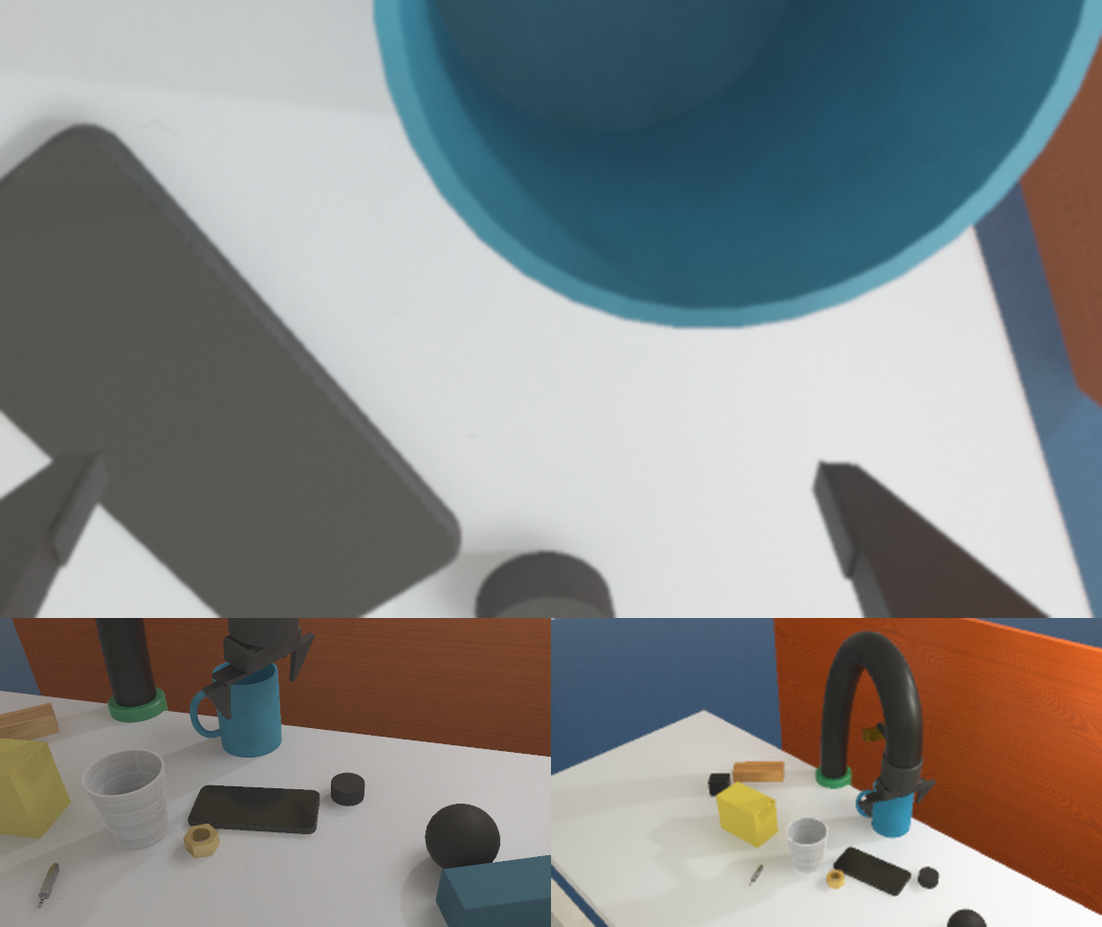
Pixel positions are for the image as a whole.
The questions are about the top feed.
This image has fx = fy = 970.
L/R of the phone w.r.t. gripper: left
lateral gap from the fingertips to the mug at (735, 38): 6 centimeters to the right
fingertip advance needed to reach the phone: 8 centimeters
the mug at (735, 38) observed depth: 21 centimeters
